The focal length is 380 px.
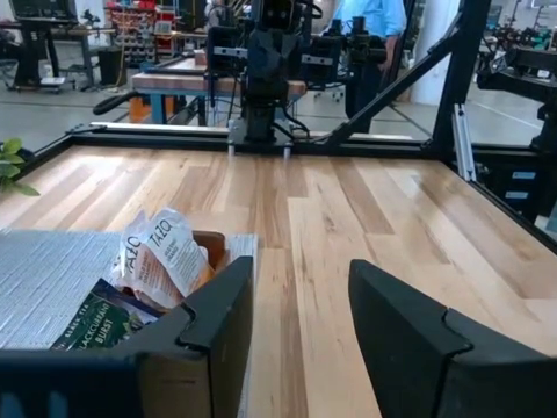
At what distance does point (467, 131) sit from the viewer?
0.730m

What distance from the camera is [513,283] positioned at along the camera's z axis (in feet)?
1.291

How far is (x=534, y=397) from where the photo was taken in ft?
0.143

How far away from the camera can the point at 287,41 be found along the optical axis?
0.513 metres

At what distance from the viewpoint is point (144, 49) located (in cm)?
381.0

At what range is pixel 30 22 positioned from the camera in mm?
3806

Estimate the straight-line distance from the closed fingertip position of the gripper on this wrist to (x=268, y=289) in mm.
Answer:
263

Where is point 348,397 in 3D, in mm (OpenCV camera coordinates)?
(49, 132, 261)

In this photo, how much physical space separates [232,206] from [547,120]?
27.57 inches

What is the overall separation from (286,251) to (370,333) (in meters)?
0.341

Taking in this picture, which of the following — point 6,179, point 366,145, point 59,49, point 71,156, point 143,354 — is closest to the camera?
point 143,354

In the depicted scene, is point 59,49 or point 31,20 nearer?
point 31,20

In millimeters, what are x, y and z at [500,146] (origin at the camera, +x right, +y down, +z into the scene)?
(483, -135, 816)

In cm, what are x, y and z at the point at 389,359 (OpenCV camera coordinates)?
(2.4, 3.3, 8.1)

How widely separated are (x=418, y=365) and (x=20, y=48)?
502.6cm

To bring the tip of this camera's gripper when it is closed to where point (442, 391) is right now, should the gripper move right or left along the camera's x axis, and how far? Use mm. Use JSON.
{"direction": "right", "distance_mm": 18}

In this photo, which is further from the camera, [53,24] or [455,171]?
[53,24]

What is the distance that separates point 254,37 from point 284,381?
43.3 cm

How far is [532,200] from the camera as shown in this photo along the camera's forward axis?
807 mm

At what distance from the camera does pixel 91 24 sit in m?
3.899

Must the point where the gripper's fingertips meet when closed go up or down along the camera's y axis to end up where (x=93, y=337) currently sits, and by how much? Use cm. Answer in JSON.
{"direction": "down", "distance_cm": 5.7}

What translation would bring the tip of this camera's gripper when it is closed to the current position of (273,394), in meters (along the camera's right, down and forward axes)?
(-0.013, 0.110, 0.152)

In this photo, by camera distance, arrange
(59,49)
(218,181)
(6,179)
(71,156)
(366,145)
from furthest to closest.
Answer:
(59,49), (366,145), (71,156), (218,181), (6,179)

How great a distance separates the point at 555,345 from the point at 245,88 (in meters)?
0.582

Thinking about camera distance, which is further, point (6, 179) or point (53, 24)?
point (53, 24)

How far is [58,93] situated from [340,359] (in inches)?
186.57

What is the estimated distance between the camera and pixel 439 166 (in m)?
0.736
